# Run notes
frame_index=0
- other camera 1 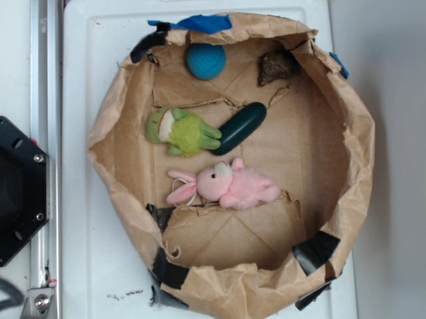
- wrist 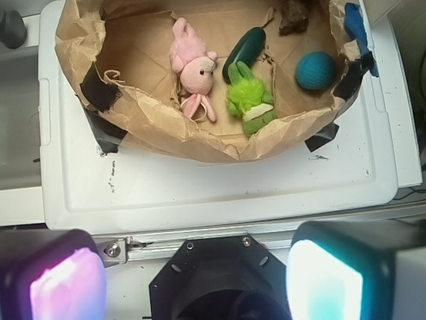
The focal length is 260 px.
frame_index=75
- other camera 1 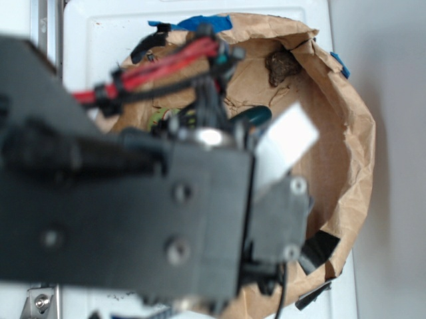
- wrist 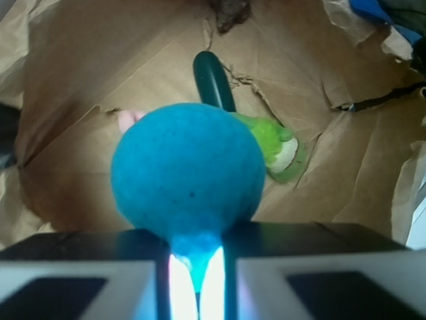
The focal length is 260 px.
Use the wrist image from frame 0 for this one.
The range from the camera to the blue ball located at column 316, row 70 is 26.9 cm.
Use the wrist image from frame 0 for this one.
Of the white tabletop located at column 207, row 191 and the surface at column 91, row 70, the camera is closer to the surface at column 91, row 70.
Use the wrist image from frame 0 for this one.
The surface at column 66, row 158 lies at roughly 28.0 cm from the camera.
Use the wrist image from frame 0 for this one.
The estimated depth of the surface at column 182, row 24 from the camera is 25.8 cm.
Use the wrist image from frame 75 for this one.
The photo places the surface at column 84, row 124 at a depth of 19.9 cm.
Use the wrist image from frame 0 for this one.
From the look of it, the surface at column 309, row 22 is 29.8 cm from the camera.
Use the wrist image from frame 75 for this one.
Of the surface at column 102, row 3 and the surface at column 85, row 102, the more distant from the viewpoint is the surface at column 85, row 102.
